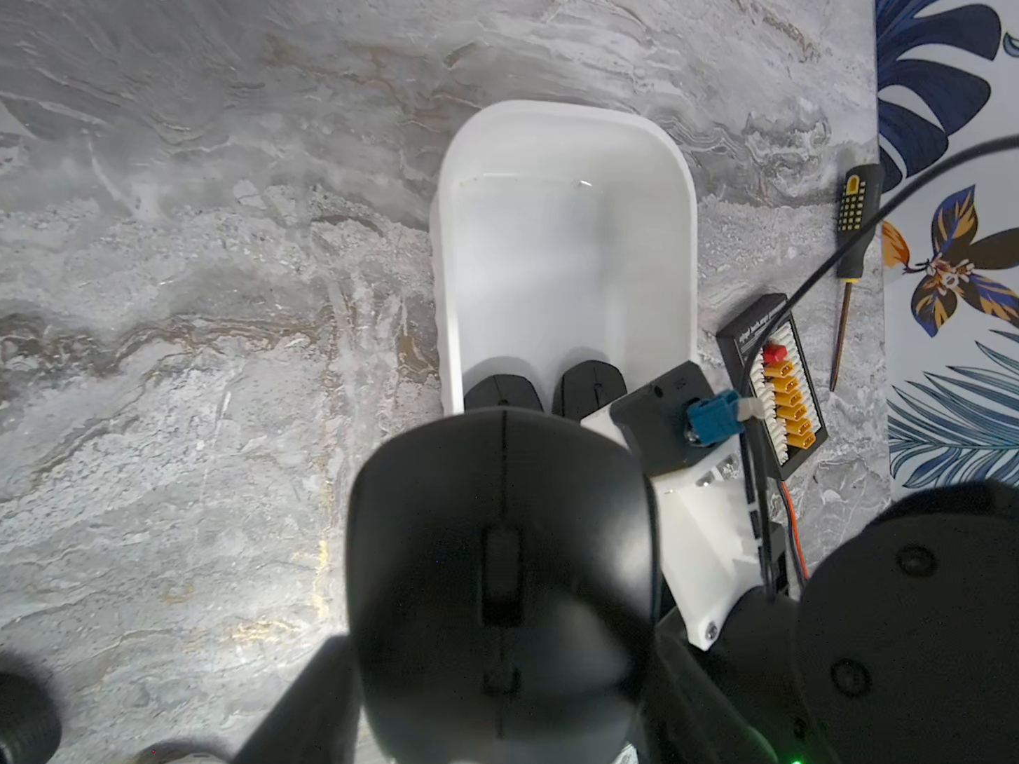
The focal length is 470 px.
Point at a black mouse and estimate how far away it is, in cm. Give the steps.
Location: (502, 538)
Endpoints: (348, 617), (660, 592)
Size in the image = sqrt((660 - 348)^2 + (617 - 592)^2) = 313 px
True size ≈ 5.6 cm
Distance = focal length * true size / size in the image = 470 * 5.6 / 313 = 8.4 cm
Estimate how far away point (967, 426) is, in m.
0.50
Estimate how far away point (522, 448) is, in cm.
8.4
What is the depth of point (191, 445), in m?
0.25
